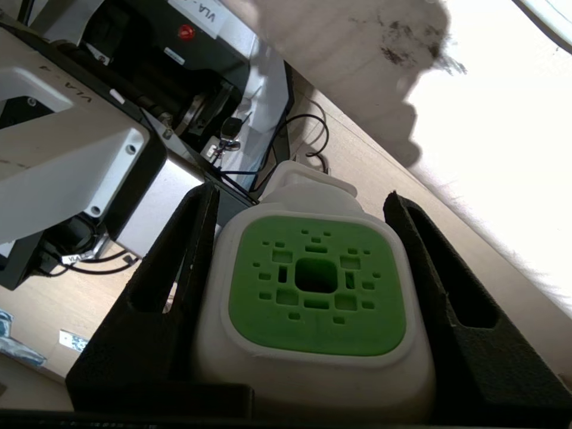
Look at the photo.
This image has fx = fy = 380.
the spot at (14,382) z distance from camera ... 162 cm
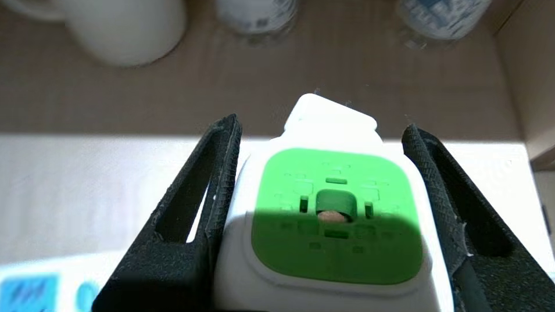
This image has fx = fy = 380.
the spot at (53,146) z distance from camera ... 30 cm
